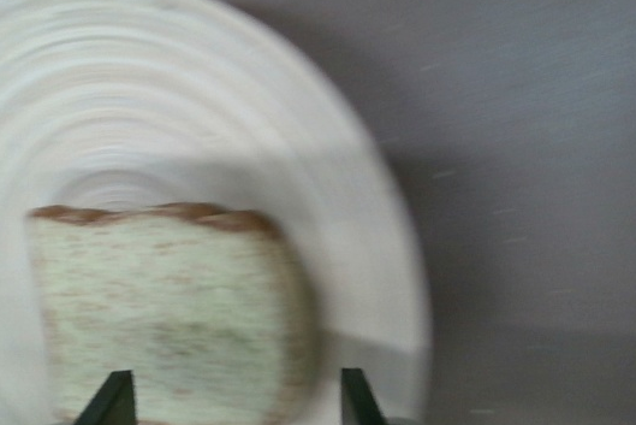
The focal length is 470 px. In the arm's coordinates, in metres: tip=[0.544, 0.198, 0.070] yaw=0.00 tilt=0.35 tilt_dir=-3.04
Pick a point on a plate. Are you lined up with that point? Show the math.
Plate: pixel (111, 92)
Going straight down, the gripper lands at: (269, 346)
Error right in the image ≈ -0.081 m
Error up in the image ≈ 0.110 m
Image right, in the arm's axes = (cos(yaw), sin(yaw)) = (cos(0.00), sin(0.00)) = (1.000, 0.000)
Image up, in the arm's axes = (-sin(yaw), cos(yaw)) = (0.000, 1.000)
Move = error right * image right + error up * image up = -0.081 * (1.000, 0.000) + 0.110 * (0.000, 1.000) = (-0.081, 0.110) m
New position = tip + move = (0.544, 0.198) + (-0.081, 0.110) = (0.463, 0.308) m
Length of the move = sqrt((-0.081)^2 + 0.110^2) = 0.137 m
Lined up (within 0.02 m)? 0.137 >= 0.02, so no
